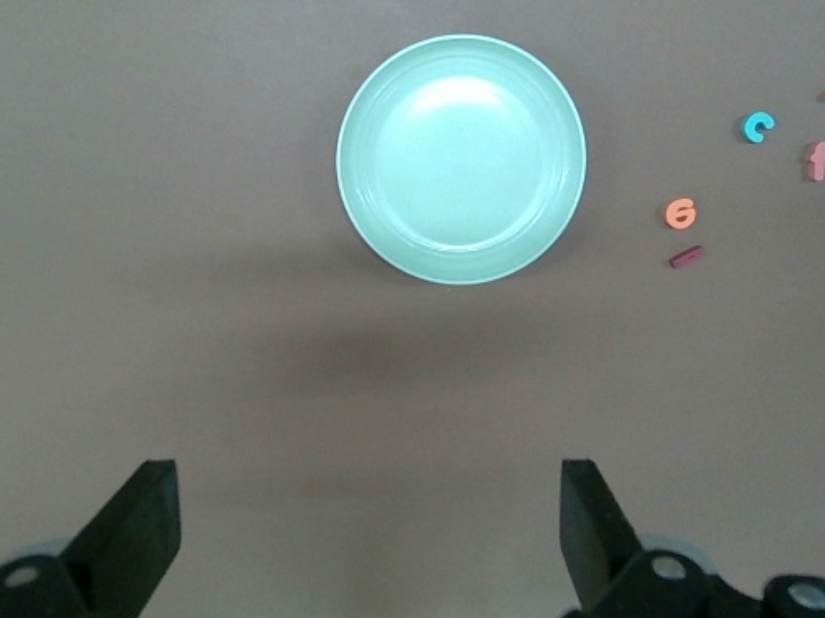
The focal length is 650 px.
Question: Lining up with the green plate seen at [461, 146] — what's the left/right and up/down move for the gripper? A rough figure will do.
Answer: 5 centimeters right, then 10 centimeters up

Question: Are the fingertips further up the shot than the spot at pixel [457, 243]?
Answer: no

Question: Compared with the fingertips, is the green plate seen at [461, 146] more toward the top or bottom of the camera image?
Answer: top

